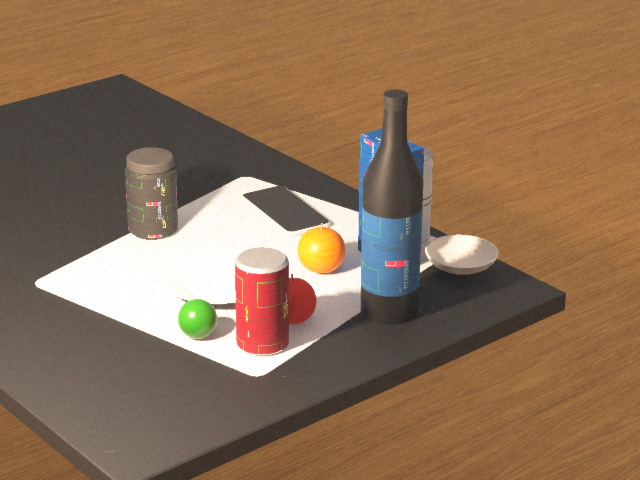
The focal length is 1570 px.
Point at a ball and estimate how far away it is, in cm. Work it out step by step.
Location: (197, 318)
Opposite edges: (177, 319), (216, 319)
Size in the image = 216 − 177 = 39 px
Real size ≈ 4.9 cm
Depth = focal length × real size ÷ size in the image = 1570 × 4.9 ÷ 39 = 197.3 cm
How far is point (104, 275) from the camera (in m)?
2.136
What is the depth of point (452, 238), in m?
2.198
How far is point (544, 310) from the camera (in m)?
2.087
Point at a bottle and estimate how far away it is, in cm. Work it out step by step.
Location: (392, 222)
Opposite edges: (388, 323), (396, 90)
Size in the image = √((396 − 388)² + (323 − 90)²) = 233 px
Real size ≈ 30.6 cm
Depth = focal length × real size ÷ size in the image = 1570 × 30.6 ÷ 233 = 206.2 cm
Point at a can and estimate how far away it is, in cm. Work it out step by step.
Location: (262, 301)
Opposite edges: (262, 247), (262, 355)
Size in the image = 355 − 247 = 108 px
Real size ≈ 13.3 cm
Depth = focal length × real size ÷ size in the image = 1570 × 13.3 ÷ 108 = 193.3 cm
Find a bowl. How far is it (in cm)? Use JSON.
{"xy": [461, 254], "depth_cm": 218.9}
